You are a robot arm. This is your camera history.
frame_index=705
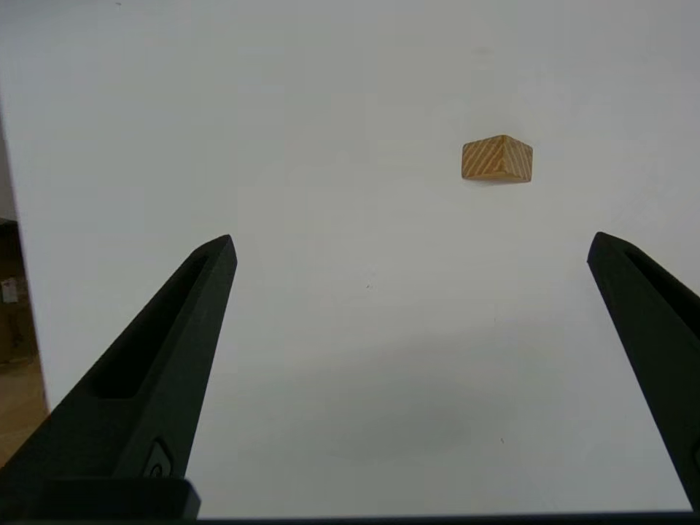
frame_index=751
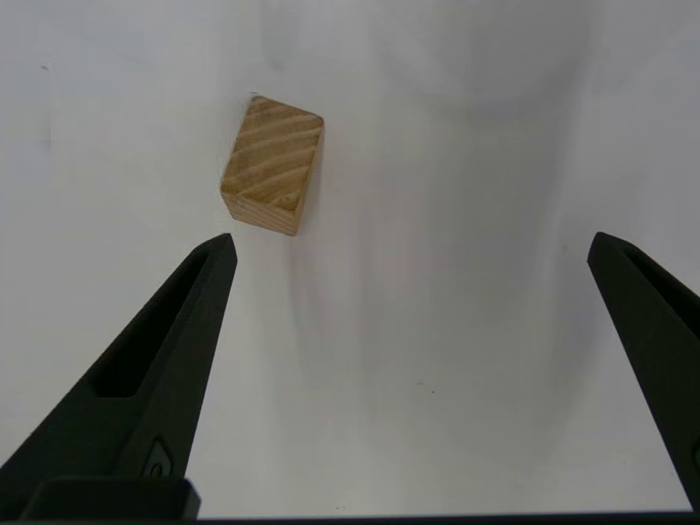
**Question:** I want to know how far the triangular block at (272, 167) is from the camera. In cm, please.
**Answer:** 15.5 centimetres

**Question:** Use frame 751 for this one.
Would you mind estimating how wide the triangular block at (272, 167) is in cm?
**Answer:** 2.7 centimetres

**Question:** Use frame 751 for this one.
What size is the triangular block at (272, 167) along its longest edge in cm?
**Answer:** 4.5 centimetres

